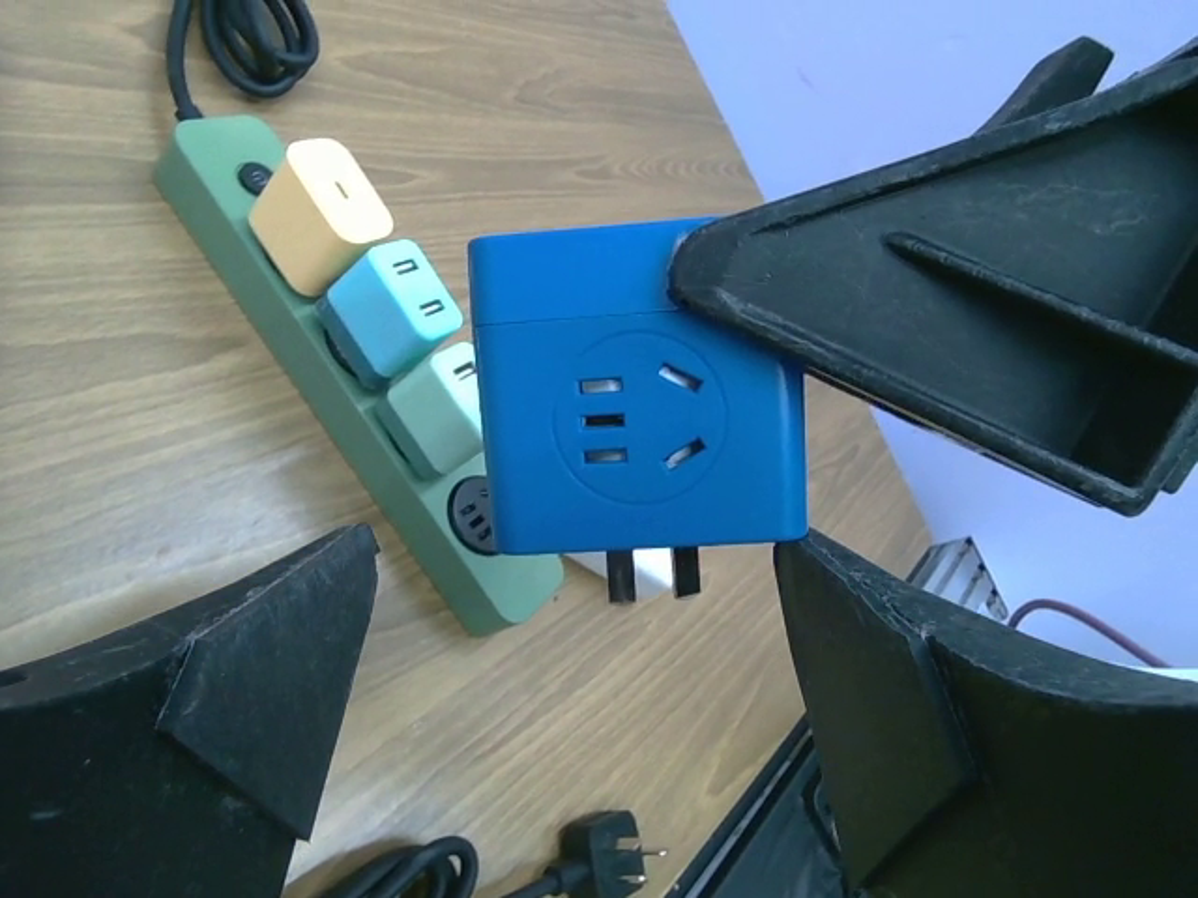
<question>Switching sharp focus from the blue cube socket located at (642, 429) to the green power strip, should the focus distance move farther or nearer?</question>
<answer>farther</answer>
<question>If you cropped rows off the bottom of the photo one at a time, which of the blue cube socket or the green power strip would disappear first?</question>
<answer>the green power strip</answer>
